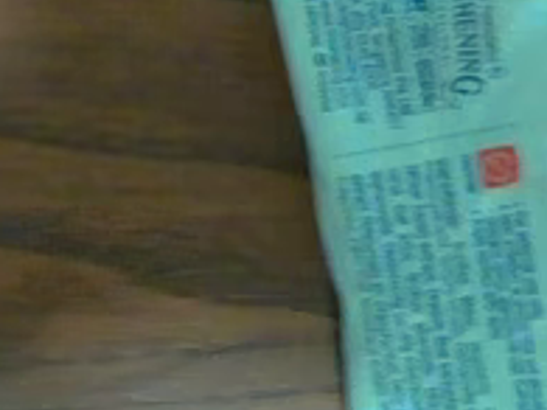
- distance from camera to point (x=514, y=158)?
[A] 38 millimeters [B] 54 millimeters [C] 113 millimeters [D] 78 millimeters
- C
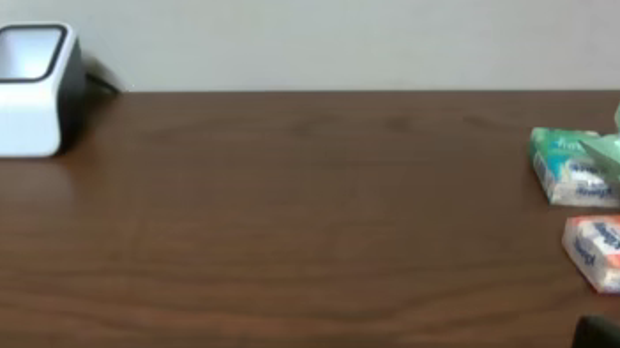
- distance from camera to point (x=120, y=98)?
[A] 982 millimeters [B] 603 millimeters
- B
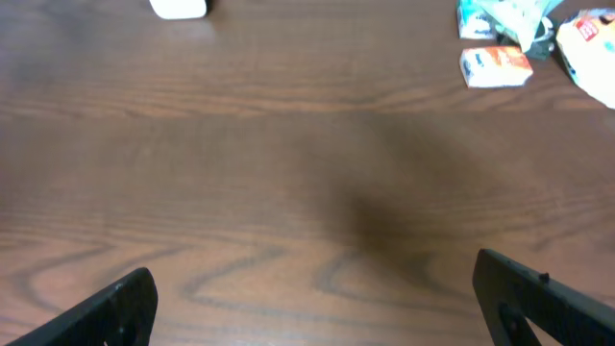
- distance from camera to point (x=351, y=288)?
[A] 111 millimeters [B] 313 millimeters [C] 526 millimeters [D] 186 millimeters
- B
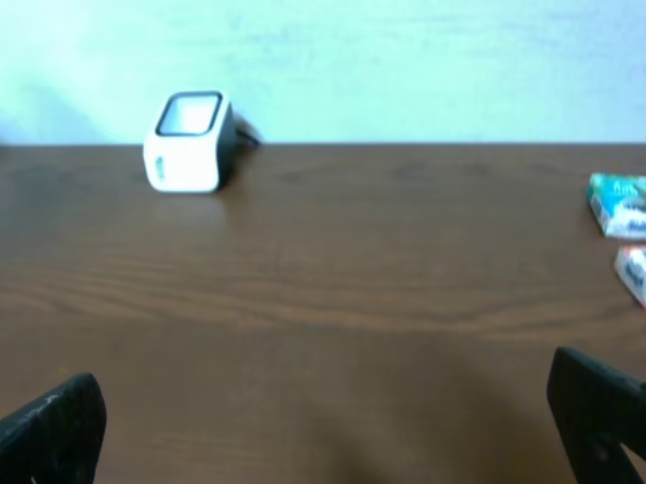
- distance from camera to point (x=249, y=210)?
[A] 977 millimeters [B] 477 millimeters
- B
